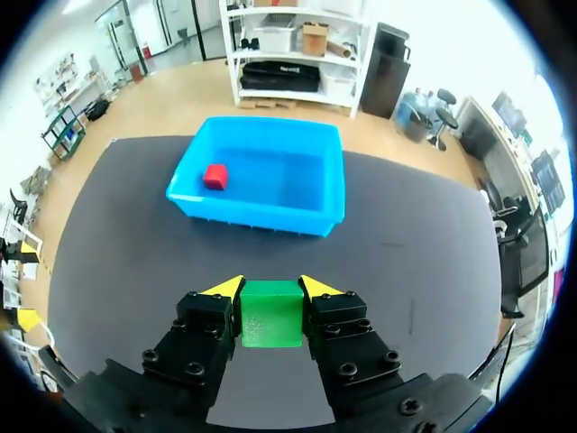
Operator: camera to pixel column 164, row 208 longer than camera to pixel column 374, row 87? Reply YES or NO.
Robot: NO
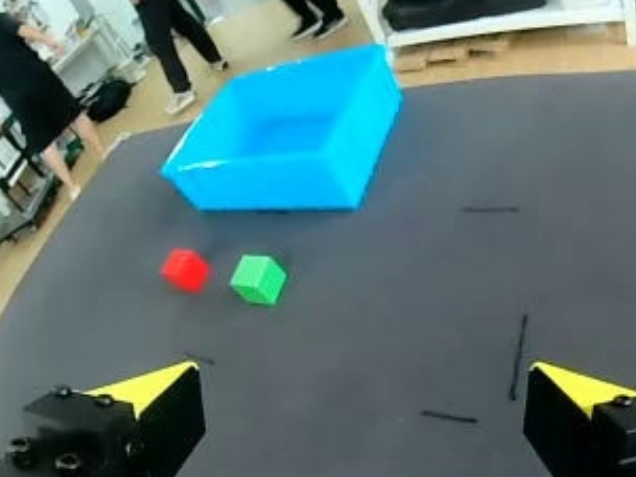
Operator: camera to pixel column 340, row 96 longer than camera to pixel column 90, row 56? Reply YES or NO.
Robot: NO
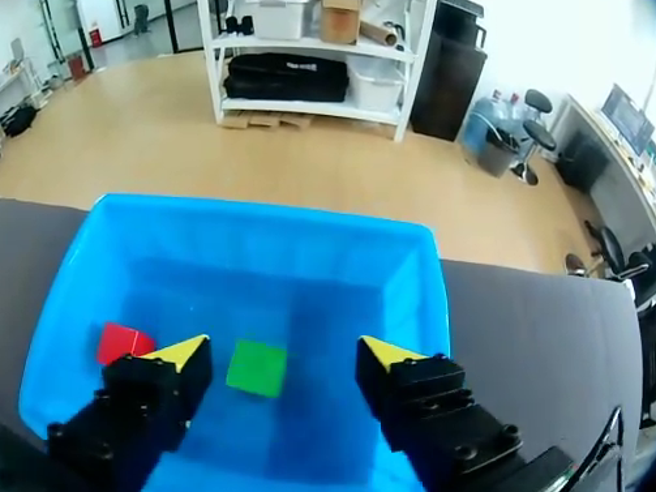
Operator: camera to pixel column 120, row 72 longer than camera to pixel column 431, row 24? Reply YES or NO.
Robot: YES
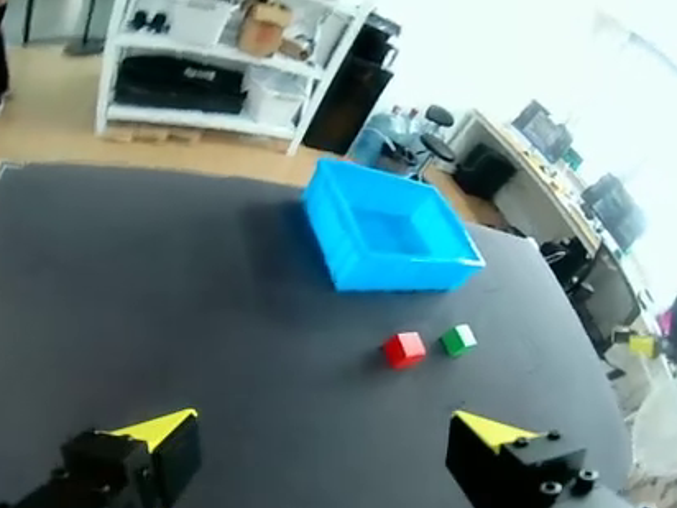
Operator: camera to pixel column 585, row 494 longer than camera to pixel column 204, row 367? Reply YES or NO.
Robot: NO
